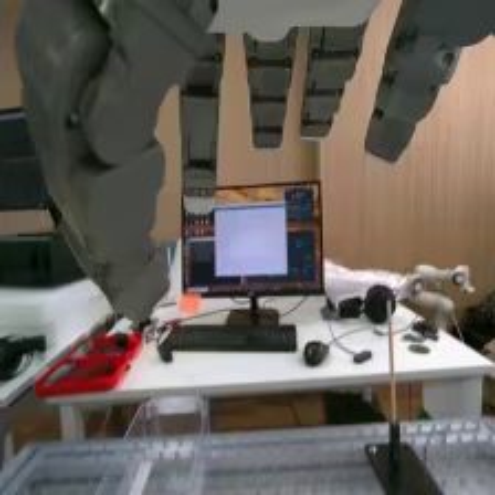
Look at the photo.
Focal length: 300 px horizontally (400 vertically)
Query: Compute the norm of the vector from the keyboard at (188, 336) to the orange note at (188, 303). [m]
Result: 0.137 meters
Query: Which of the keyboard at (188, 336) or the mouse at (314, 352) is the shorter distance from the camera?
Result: the mouse
